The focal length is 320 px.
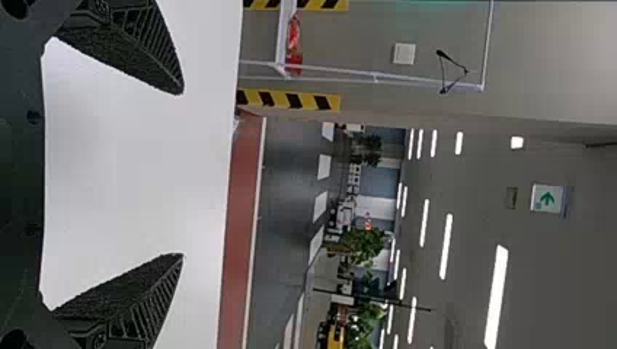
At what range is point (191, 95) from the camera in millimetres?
371

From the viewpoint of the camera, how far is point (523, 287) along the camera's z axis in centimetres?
309.2

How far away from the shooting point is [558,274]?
2590 mm

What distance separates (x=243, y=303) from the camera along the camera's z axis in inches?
119.67

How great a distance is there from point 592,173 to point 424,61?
1.650 m

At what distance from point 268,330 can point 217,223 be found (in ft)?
13.205

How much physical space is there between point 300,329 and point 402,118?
5.236 metres

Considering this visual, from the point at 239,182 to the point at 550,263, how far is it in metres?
2.782

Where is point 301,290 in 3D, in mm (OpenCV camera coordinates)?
(-127, 2214, 5950)

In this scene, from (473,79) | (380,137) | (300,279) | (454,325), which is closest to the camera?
(473,79)

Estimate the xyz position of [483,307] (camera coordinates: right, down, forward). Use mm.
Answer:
(2228, 1712, 3972)

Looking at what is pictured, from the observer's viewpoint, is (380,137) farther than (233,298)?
Yes

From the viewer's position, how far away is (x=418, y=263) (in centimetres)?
818.2

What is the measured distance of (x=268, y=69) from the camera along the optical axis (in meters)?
2.017

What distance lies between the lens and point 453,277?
5.320m

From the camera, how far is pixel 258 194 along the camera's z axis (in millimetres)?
3079

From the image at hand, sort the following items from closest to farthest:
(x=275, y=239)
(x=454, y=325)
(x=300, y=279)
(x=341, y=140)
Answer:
(x=275, y=239)
(x=454, y=325)
(x=300, y=279)
(x=341, y=140)

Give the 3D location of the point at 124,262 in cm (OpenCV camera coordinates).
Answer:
(-17.3, 8.4, 29.4)

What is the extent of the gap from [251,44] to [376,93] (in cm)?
88.0

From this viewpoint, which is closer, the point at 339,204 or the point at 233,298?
the point at 233,298

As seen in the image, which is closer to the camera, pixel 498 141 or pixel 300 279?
pixel 498 141

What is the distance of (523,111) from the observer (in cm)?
177.9

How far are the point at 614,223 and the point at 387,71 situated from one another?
72.36 inches
